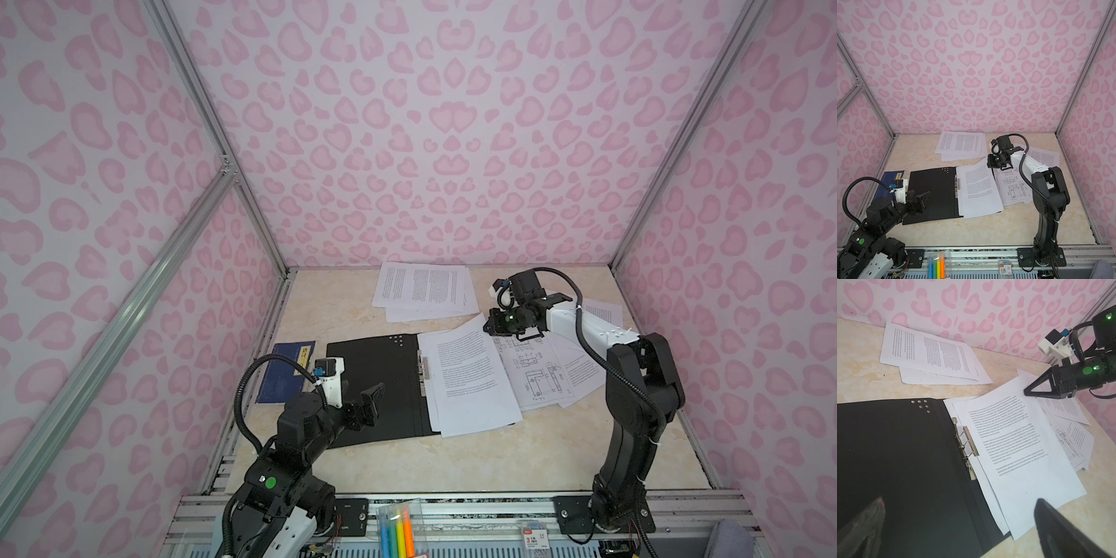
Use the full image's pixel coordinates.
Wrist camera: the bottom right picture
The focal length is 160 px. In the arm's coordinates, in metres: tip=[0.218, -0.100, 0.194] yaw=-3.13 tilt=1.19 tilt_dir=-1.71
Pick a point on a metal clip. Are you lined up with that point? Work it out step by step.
Metal clip: at (966, 445)
Spot straight below the gripper: (912, 537)
Offset right in the image ≈ 0.089 m
Offset up in the image ≈ 0.154 m
Image right, in the arm's axes = (cos(yaw), sin(yaw)) = (cos(-3.13), sin(-3.13)) = (-1.000, -0.012)
Image up, in the arm's axes = (-sin(yaw), cos(yaw)) = (0.012, -1.000)
Move = offset right × image right + offset up × image up = 0.089 × (-1.000, -0.012) + 0.154 × (0.012, -1.000) = (-0.087, -0.155) m
New position = tip + move = (0.218, -0.100) + (-0.087, -0.155) = (0.131, -0.255) m
Length of the move = √((-0.087)² + (-0.155)²) = 0.178 m
Lined up (within 0.02 m)? 0.178 ≥ 0.02, so no
